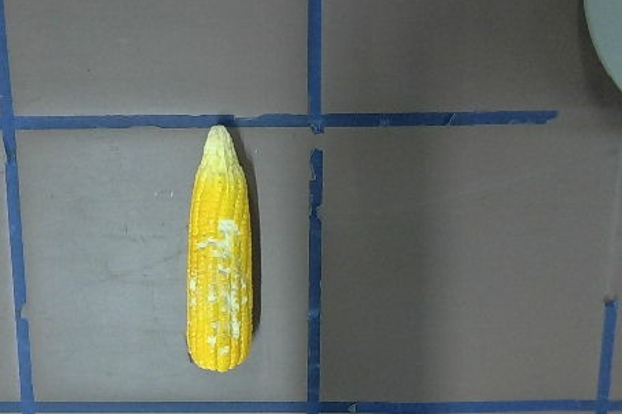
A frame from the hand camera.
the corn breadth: 4.6 cm
